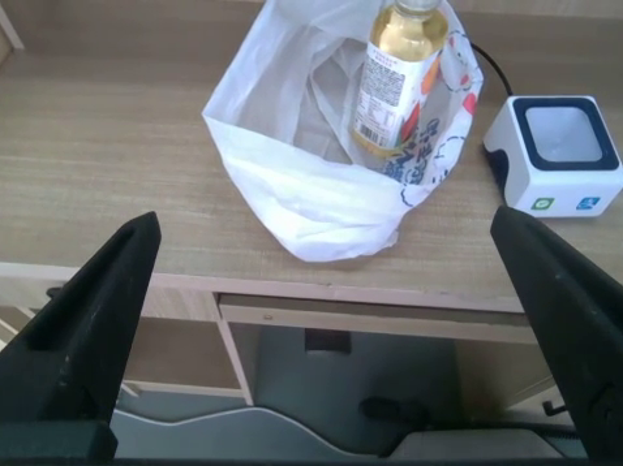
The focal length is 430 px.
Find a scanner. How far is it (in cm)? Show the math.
Location: (558, 156)
Endpoints: (555, 96), (555, 216)
Size in pixels = 216 - 96 = 120 px
Physical size ≈ 12.3 cm
Depth = focal length × physical size / size in pixels = 430 × 12.3 / 120 = 44.1 cm
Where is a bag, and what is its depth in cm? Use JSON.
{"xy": [310, 194], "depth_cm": 36.4}
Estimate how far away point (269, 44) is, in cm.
44.8
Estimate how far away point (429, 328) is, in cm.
48.8
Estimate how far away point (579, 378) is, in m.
0.091
